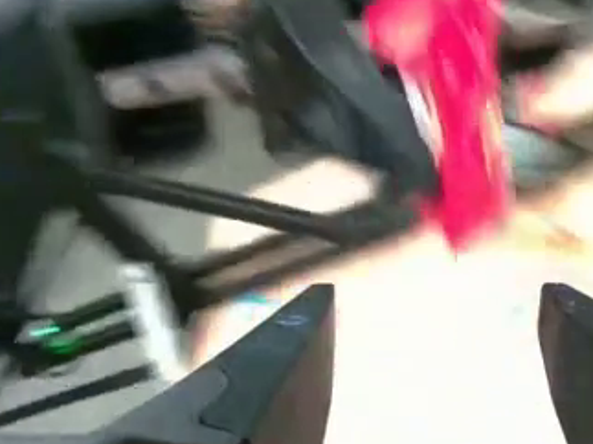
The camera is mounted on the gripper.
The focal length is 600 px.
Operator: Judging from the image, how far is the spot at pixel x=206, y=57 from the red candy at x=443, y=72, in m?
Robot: 0.087
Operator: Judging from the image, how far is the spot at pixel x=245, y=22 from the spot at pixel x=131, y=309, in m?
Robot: 0.690
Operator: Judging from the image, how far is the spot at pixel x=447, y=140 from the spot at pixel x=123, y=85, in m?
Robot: 0.109
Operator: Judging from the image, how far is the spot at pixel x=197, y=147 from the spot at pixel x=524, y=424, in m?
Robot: 0.354
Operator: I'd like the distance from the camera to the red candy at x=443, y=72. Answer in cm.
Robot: 14.0
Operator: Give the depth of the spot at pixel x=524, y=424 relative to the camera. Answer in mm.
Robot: 438
